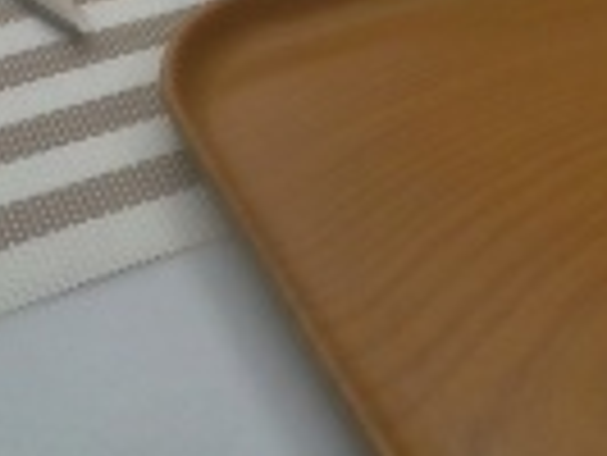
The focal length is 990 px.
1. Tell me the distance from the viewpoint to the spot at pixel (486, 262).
around 0.196 meters
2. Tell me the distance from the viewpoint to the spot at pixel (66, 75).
around 0.226 meters
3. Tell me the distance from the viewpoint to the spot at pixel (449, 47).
around 0.235 meters
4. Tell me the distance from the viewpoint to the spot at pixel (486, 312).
around 0.189 meters
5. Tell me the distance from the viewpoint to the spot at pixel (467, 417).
around 0.175 meters
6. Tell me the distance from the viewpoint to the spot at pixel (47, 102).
around 0.220 meters
